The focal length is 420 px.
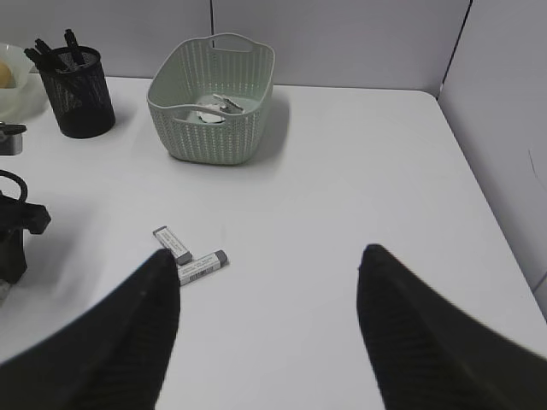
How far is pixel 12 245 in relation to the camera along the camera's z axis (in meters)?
0.390

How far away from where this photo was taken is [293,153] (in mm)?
589

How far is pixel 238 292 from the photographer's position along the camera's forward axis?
419mm

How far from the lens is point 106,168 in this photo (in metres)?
0.551

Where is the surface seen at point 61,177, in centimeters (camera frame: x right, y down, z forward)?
(-27.2, -1.5, 53.7)

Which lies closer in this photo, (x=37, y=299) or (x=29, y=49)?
(x=37, y=299)

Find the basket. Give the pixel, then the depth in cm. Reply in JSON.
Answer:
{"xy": [214, 97], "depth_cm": 62.7}

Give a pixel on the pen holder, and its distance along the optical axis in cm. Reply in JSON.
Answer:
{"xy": [75, 85], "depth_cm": 54.5}

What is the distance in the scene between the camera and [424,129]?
64.5 centimetres

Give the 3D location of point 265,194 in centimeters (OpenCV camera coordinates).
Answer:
(-1.3, 0.6, 52.6)

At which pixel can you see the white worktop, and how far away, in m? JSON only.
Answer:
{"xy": [367, 171], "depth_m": 0.567}

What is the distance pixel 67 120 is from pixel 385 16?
1.616 feet

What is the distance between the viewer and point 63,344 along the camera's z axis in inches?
2.90

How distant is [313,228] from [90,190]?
10.94 inches

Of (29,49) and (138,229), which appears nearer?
(138,229)

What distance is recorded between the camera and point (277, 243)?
18.39 inches

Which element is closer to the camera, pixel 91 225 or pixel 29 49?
pixel 91 225

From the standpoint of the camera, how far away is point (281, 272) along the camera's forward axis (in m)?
0.438

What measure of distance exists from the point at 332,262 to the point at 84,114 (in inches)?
15.36

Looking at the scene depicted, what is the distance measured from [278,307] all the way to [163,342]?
31.5 centimetres
